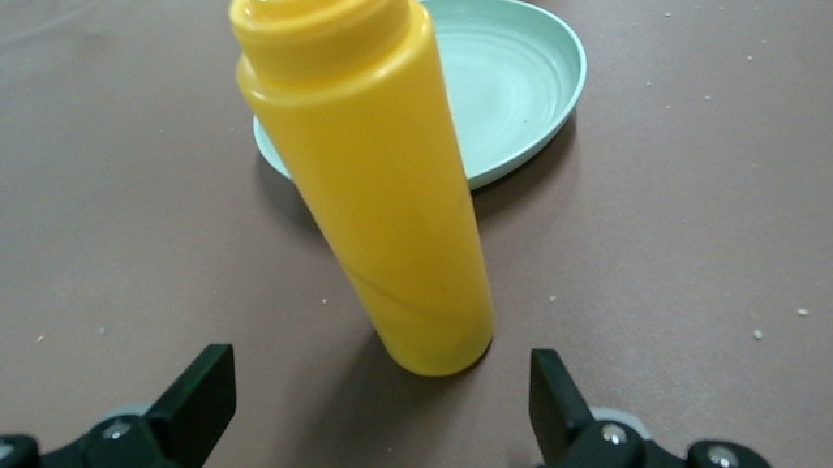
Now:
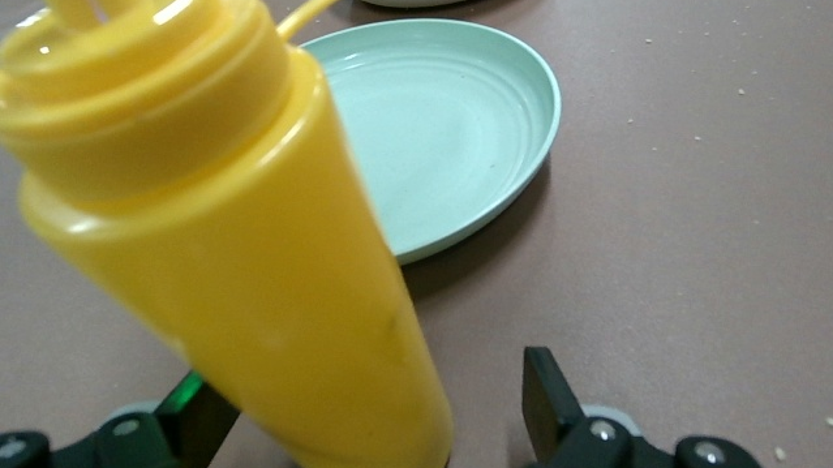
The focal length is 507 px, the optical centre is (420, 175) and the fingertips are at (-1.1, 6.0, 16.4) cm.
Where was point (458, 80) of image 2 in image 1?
[494, 49]
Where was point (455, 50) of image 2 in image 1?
[493, 23]
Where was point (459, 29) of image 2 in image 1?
[498, 4]
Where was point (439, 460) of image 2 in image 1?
[485, 338]
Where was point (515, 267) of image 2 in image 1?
[546, 201]
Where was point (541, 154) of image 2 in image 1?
[568, 109]
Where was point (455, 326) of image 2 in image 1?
[495, 246]
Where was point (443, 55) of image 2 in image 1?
[481, 28]
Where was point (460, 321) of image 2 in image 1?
[499, 242]
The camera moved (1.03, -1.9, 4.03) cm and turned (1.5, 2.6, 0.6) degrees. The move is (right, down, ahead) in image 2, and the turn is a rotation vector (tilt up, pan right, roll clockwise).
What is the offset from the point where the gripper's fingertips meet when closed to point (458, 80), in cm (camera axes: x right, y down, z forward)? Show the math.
In image 1: (494, 49)
Lens distortion: small
Without the rotation = (494, 49) rotated by (-1.5, -2.6, -0.6) degrees = (469, 63)
Disparity in y = 63 - 80 = -17 px
Pixels from centre = 63 - 175 = -112 px
Depth = (focal length · move down - pixels from centre · move ahead) / disparity = (507 · (-1.9) - (-112) · 4.03) / (-17) = (-963.3 - (-451.36)) / (-17) = -511.94 / (-17) = 30.1 cm
Right of the camera = (x - centre x) · depth / focal length = (458 - 420) · 30.1 / 507 = 2.3 cm
Down from the camera = (y - centre y) · depth / focal length = (80 - 175) · 30.1 / 507 = -5.6 cm
Offset = (right, down, depth) - fingertips = (2.3, -5.6, 30.1) - (-1.1, 6.0, 16.4) = (3.4, -11.6, 13.7) cm
If I closed now, would that point be between the fingertips? no
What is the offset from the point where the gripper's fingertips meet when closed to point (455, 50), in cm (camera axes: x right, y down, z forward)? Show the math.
In image 1: (493, 23)
Lens distortion: small, but the shift is too small to rely on once the turn is undone
Depth ≈ 31.6 cm
Right of the camera = (x - centre x) · depth / focal length = (455 - 420) · 31.6 / 507 = 2.2 cm
Down from the camera = (y - centre y) · depth / focal length = (50 - 175) · 31.6 / 507 = -7.8 cm
Offset = (right, down, depth) - fingertips = (2.2, -7.8, 31.6) - (-1.1, 6.0, 16.4) = (3.3, -13.8, 15.2) cm
If I closed now, would that point be between the fingertips? no
